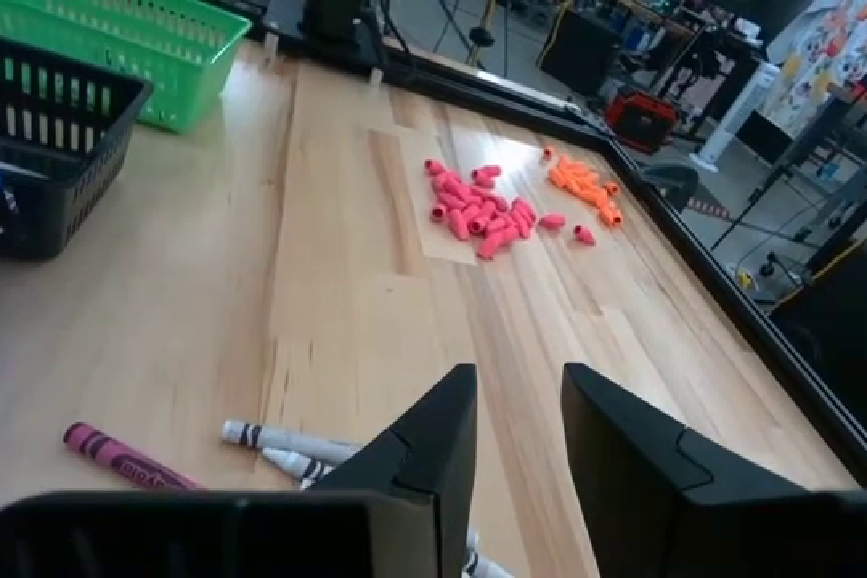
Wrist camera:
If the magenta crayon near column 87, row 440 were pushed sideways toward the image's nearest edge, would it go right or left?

left

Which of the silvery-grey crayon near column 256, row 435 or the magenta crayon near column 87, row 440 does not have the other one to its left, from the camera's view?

the magenta crayon

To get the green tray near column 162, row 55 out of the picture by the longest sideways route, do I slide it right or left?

right

